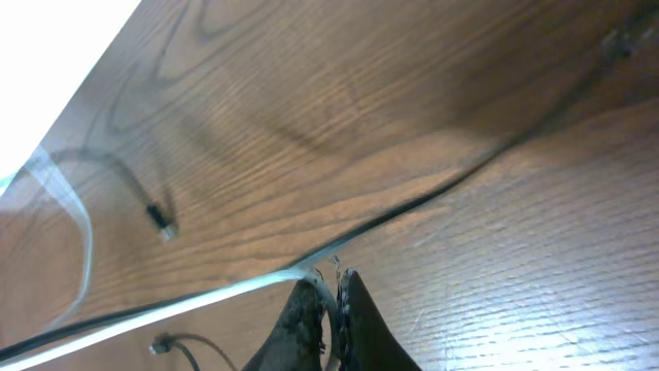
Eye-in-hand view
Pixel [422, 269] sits 20.6 cm from the camera.
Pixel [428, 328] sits 20.4 cm from the camera.
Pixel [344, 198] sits 23.7 cm from the camera.
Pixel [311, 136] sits 25.3 cm from the camera.
